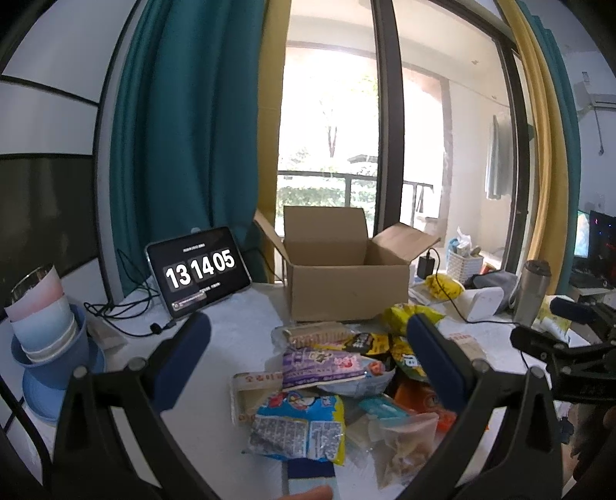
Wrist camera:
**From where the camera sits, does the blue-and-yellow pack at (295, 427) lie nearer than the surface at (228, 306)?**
yes

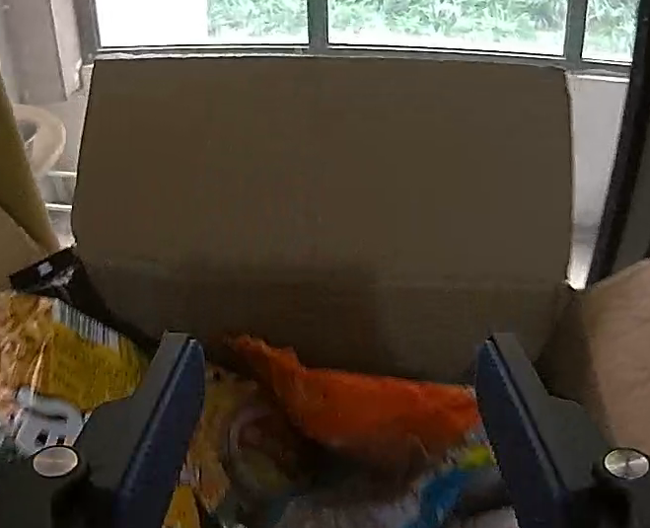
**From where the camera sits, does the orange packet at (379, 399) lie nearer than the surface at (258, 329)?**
yes

